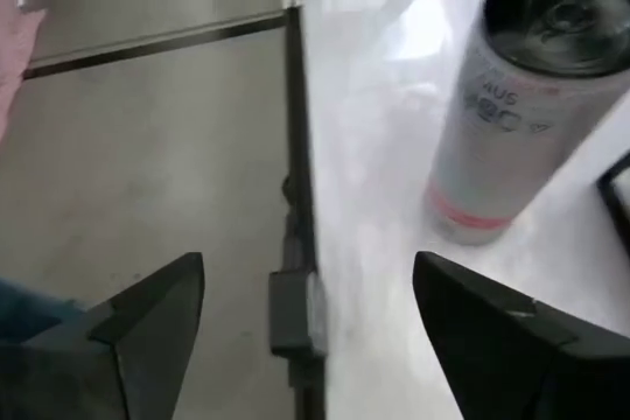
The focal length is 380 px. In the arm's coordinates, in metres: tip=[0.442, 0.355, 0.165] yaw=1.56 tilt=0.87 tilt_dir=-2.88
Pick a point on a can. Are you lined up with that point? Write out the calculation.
Can: at (555, 54)
Where the gripper would land if lowered straight down: (364, 344)
Error right in the picture ≈ 0.083 m
Error up in the picture ≈ 0.069 m
Picture right, in the arm's axes = (cos(yaw), sin(yaw)) = (cos(1.56), sin(1.56)) = (0.011, 1.000)
Picture up, in the arm's axes = (-sin(yaw), cos(yaw)) = (-1.000, 0.011)
Move = error right · picture right + error up · picture up = 0.083 · (0.011, 1.000) + 0.069 · (-1.000, 0.011) = (-0.068, 0.084) m
New position = tip + move = (0.442, 0.355) + (-0.068, 0.084) = (0.374, 0.439) m
Distance to move = √((-0.068)² + 0.084²) = 0.108 m
Lined up (within 0.02 m)? 0.108 ≥ 0.02, so no
